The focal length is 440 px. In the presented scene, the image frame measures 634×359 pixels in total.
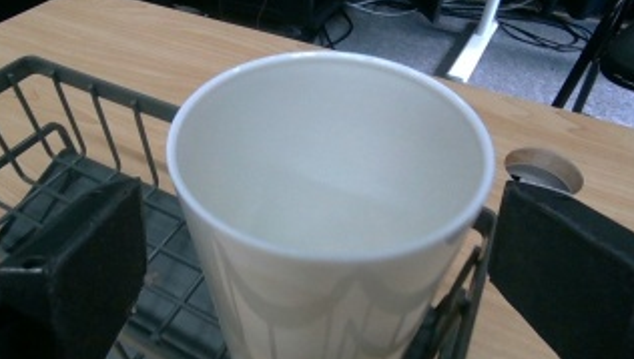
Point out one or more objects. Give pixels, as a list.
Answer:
- white paper cup [330,235]

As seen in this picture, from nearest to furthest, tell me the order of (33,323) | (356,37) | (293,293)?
(33,323) → (293,293) → (356,37)

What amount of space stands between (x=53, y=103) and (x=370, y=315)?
0.364 meters

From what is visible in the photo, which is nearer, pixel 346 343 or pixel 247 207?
pixel 346 343

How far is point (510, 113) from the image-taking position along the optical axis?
14.54 inches

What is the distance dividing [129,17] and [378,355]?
482 millimetres

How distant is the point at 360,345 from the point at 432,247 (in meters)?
0.034

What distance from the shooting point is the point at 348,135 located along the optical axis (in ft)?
0.443

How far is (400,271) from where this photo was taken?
0.084 meters

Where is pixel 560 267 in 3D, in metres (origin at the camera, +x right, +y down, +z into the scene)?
(0.041, 0.015, 0.078)

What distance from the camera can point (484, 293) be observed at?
24.6 centimetres

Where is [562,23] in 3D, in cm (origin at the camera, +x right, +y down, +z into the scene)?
(98.2, -63.0, 185.7)

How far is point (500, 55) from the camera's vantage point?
5.425 feet

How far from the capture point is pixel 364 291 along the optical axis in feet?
0.279

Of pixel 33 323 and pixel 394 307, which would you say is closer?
pixel 33 323

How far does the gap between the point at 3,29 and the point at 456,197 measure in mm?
536

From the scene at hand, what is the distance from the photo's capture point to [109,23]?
1.504 feet

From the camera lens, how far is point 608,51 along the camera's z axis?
0.815 m
